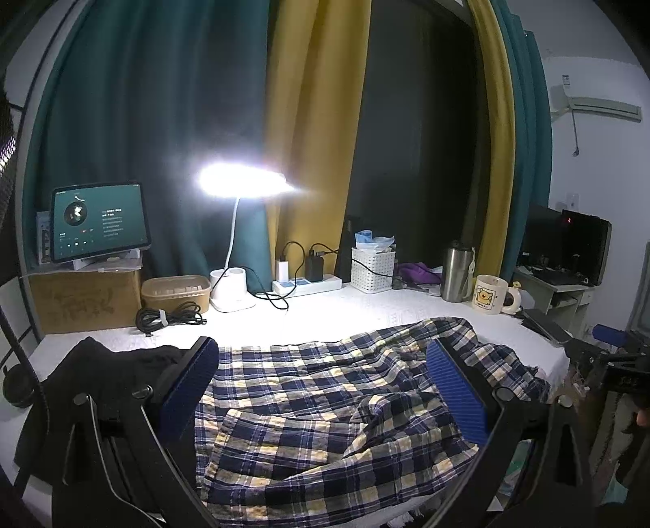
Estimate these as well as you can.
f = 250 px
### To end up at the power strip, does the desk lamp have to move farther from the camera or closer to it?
farther

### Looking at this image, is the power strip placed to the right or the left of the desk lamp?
right

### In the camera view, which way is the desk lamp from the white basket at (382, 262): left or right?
left

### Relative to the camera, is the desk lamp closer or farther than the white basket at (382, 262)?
closer

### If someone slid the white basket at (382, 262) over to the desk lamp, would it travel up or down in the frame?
up

